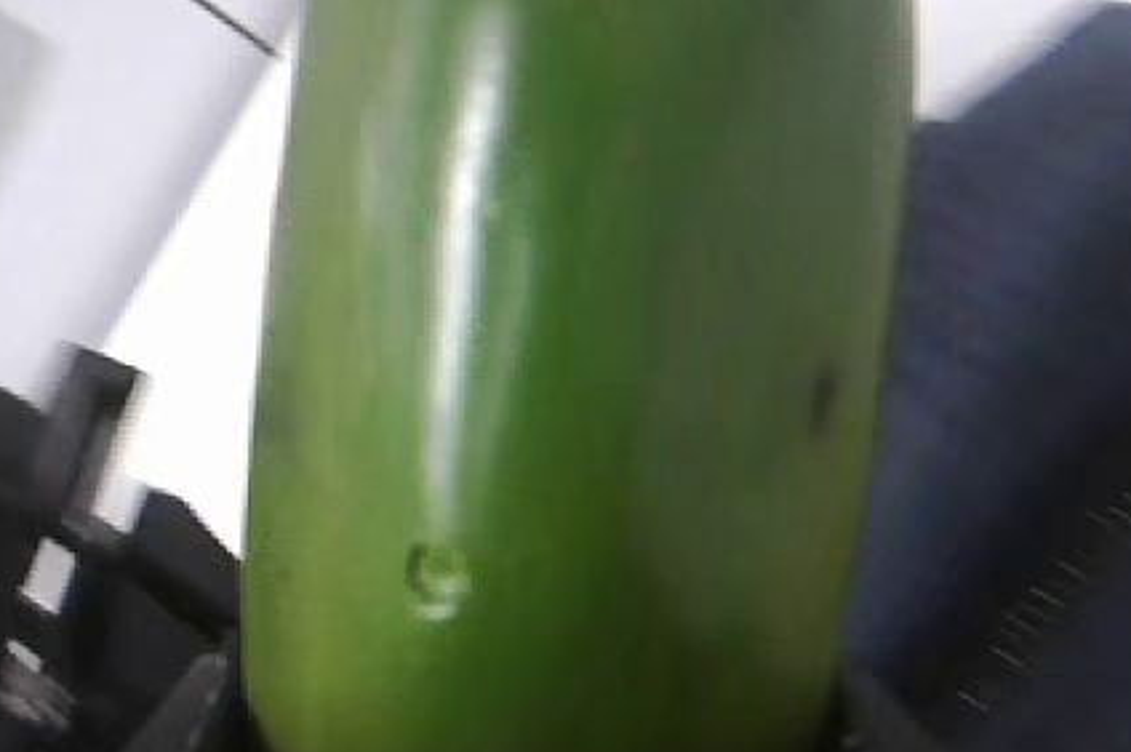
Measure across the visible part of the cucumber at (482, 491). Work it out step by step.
Actual size ≈ 4.4 cm
Opposite edges: (254, 466), (856, 533)
Size in pixels = √((856 − 254)² + (533 − 466)²) = 606 px
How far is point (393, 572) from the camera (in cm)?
8.5
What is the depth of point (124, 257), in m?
0.77
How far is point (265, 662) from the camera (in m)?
0.10
